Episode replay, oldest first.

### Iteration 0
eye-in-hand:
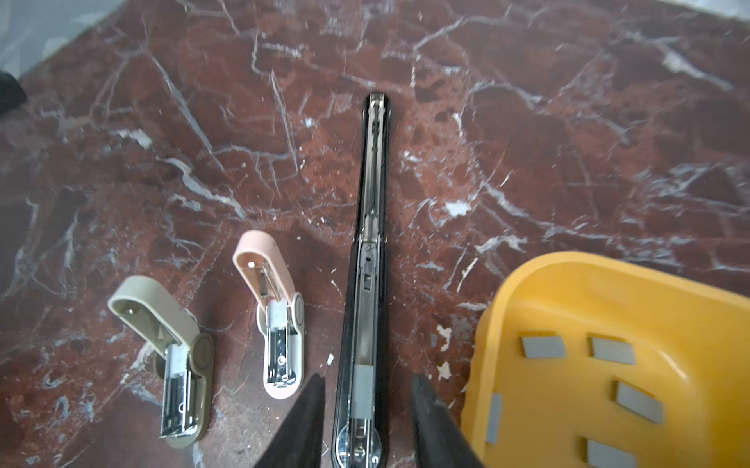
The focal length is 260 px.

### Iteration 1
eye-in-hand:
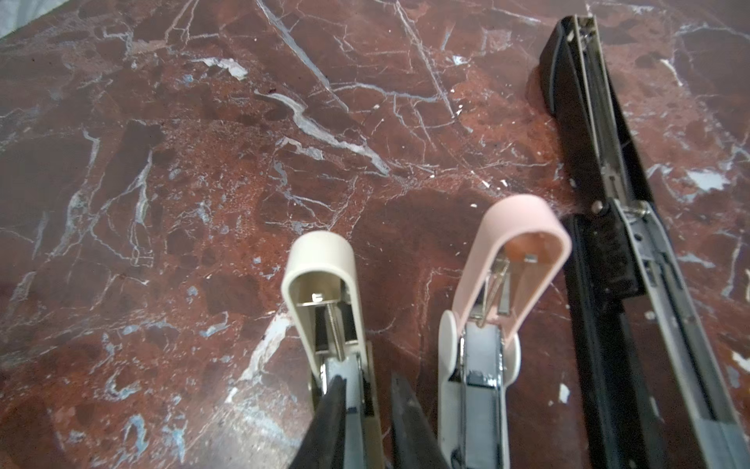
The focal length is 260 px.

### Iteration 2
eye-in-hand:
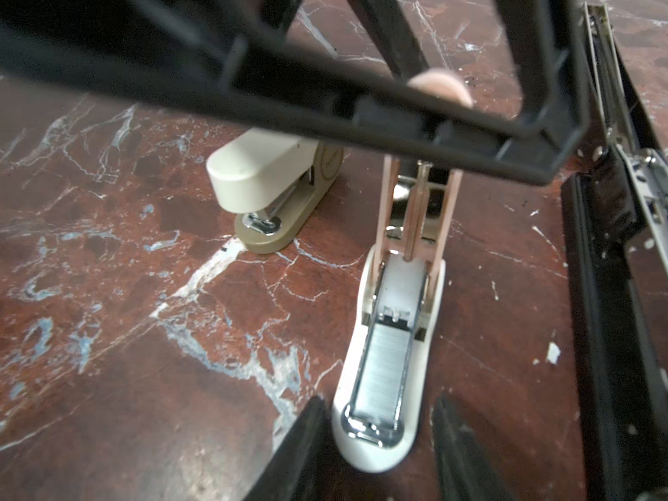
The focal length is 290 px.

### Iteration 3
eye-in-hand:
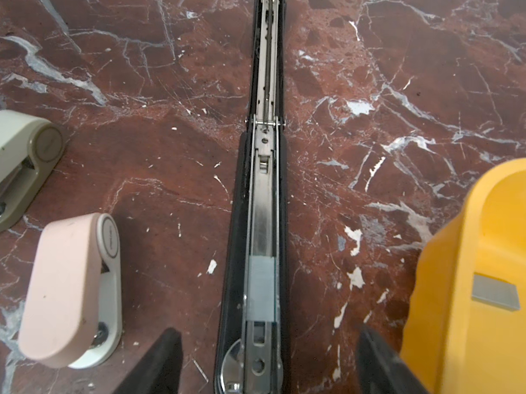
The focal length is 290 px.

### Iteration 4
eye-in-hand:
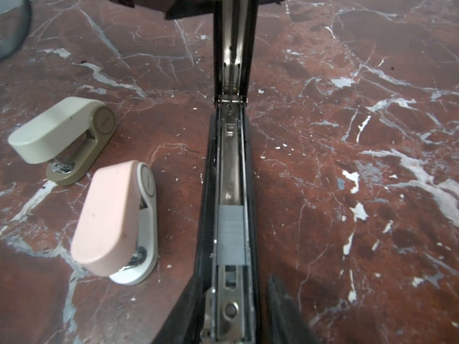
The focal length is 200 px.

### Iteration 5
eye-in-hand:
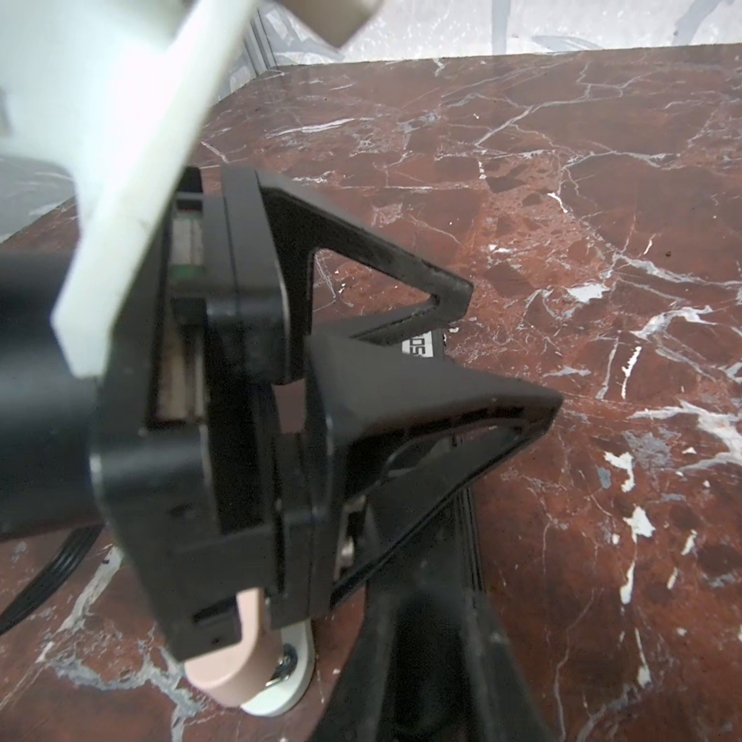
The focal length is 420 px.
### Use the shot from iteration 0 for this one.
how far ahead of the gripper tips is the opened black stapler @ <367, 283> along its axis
9.0 centimetres

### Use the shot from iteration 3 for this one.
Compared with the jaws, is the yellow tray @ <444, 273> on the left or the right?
Right

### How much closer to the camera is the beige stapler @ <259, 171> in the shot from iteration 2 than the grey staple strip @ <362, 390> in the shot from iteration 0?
5.2 centimetres

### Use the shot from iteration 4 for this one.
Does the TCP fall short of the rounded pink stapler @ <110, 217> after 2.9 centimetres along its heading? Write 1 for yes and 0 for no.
0

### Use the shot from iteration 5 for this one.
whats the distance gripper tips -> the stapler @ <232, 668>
6.1 centimetres

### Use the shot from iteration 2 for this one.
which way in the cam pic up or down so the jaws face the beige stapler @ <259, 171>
Up

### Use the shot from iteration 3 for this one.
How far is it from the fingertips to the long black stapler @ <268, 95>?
14.1 centimetres

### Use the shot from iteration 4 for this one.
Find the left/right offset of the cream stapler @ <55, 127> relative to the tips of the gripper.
Left by 11.5 centimetres

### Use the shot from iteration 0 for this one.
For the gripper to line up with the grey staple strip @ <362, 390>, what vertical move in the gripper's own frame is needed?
Down by 6.2 centimetres

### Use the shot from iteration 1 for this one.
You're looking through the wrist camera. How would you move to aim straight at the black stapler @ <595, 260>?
Right by 11.5 centimetres, up by 1.9 centimetres

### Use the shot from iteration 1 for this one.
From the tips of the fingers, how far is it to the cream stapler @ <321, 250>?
5.1 centimetres

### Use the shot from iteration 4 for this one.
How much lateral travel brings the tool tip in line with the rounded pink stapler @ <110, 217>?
Left by 5.7 centimetres

